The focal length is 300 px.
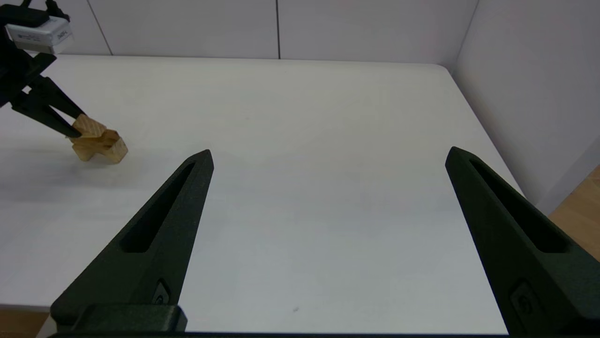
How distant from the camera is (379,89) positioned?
593mm

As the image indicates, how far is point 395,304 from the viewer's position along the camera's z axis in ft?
0.944

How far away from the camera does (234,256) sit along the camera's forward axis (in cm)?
32.6

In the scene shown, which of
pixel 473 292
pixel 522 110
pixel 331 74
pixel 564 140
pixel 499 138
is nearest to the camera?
pixel 473 292

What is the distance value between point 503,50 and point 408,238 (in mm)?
389

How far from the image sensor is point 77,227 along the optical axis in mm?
352

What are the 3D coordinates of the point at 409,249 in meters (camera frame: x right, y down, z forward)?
(0.120, 0.086, 0.332)

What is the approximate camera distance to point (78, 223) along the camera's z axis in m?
0.357

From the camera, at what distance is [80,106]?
0.545m

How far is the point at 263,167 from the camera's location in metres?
0.428

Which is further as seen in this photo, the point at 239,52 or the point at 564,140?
the point at 239,52

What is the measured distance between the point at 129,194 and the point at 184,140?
121 millimetres

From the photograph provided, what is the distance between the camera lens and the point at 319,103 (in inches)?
21.83

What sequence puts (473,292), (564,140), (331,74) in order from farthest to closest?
(331,74) > (564,140) > (473,292)

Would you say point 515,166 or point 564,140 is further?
point 515,166

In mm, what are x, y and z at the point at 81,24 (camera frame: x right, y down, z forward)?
(-478, -319, 654)

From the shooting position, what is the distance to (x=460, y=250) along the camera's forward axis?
331 millimetres

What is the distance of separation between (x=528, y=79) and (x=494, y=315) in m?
0.353

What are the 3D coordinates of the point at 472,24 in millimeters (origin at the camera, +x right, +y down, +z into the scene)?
(343, -294, 600)

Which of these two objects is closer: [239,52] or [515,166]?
[515,166]

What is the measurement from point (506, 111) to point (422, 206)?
0.257 meters

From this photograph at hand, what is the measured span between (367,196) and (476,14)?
47.1cm

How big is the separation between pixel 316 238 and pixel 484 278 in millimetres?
177
